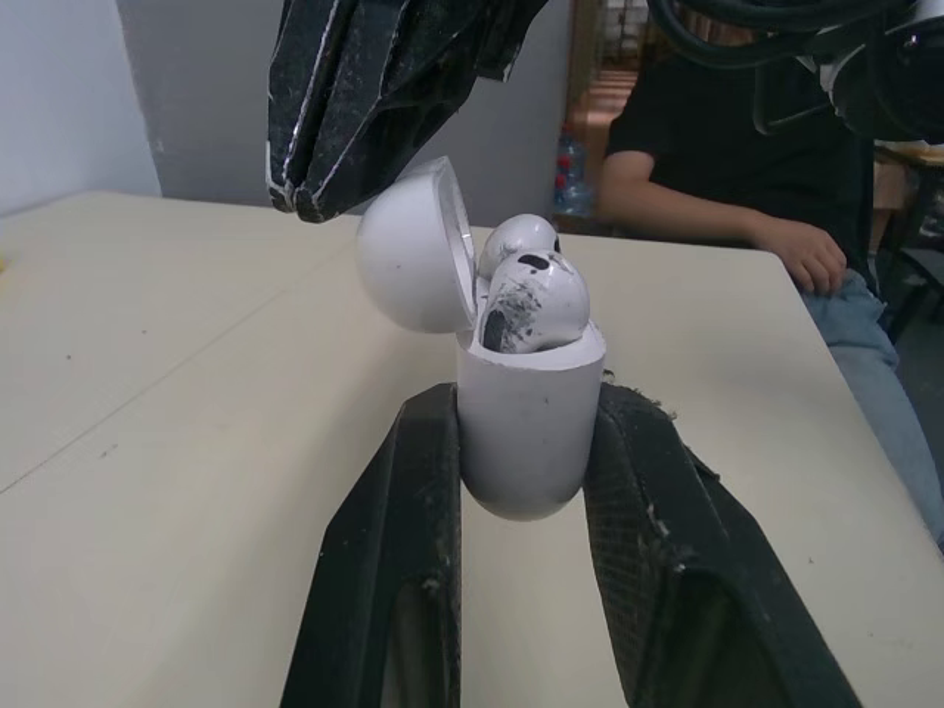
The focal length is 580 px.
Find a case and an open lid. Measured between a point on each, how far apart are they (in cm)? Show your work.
Case: at (528, 429), depth ≈ 7.5 cm
Open lid: at (415, 251), depth ≈ 7.1 cm
Offset across the image ≈ 2.7 cm
Depth offset = 7.5 − 7.1 = 0.4 cm
Total distance = √(offset across the image² + depth offset²) = √(2.7² + 0.4²) = 2.7 cm
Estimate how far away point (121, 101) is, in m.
0.714
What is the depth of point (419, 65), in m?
0.081
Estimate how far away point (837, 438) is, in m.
0.285
